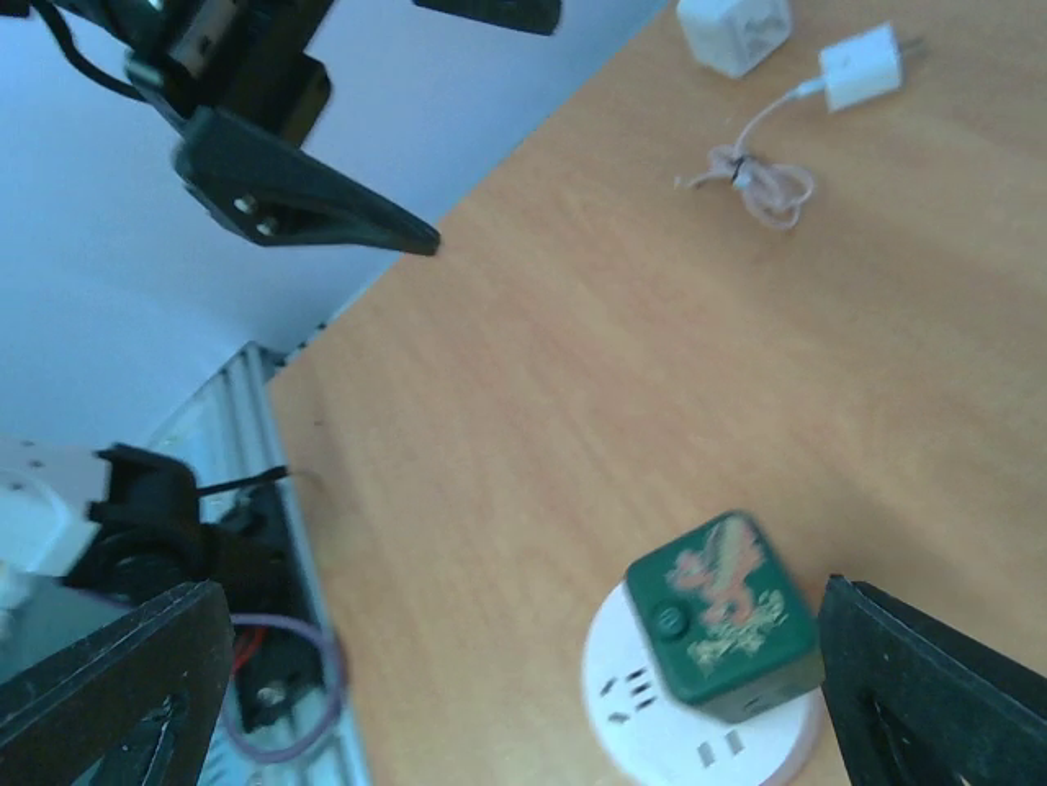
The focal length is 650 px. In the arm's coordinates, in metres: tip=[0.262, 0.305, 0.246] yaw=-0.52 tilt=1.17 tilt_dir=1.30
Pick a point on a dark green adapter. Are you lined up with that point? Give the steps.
Dark green adapter: pixel (728, 623)
Where the gripper would land if lowered vertically: (813, 779)
Gap right in the image ≈ -0.003 m
Gap up in the image ≈ 0.039 m
Image right, in the arm's axes = (cos(yaw), sin(yaw)) = (cos(-0.52), sin(-0.52)) = (0.868, -0.497)
Image up, in the arm's axes = (-sin(yaw), cos(yaw)) = (0.497, 0.868)
Move = gap right × image right + gap up × image up = -0.003 × (0.868, -0.497) + 0.039 × (0.497, 0.868) = (0.017, 0.035) m
New position = tip + move = (0.262, 0.305) + (0.017, 0.035) = (0.279, 0.340) m
Distance to move = √(0.017² + 0.035²) = 0.039 m
Lined up (within 0.02 m)? 0.039 ≥ 0.02, so no
